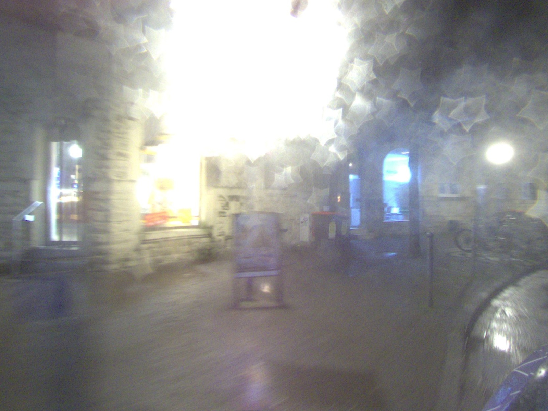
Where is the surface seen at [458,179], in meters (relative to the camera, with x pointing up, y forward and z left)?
(1.26, 17.73, -9.24)

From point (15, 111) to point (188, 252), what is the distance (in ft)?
14.2

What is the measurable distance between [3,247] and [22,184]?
1.23 m

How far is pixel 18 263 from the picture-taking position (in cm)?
589

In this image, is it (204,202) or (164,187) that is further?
(204,202)

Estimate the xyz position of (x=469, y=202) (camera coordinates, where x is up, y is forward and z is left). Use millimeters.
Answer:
(159, 17759, -9745)

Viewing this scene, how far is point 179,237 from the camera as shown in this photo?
721cm

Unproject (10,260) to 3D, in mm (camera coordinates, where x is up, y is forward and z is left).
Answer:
(-991, 6027, 4908)

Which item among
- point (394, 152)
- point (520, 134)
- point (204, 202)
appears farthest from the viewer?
point (520, 134)

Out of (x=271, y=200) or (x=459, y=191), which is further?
(x=459, y=191)

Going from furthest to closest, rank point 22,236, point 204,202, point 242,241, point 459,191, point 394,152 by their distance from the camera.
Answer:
point 459,191 > point 394,152 > point 204,202 > point 22,236 > point 242,241

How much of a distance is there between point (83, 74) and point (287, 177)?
927cm

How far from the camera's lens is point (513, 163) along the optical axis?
19673mm

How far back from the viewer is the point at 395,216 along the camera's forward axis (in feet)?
56.5

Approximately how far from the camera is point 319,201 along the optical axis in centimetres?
1155

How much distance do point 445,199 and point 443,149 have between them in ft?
7.54

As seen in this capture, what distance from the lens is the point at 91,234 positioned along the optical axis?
605 centimetres

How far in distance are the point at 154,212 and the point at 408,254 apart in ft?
21.5

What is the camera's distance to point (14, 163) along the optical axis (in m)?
6.25

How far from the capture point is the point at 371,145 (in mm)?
13804

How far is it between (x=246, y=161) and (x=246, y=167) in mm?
159

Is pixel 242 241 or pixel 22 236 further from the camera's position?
pixel 22 236

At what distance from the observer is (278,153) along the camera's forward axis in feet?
34.0
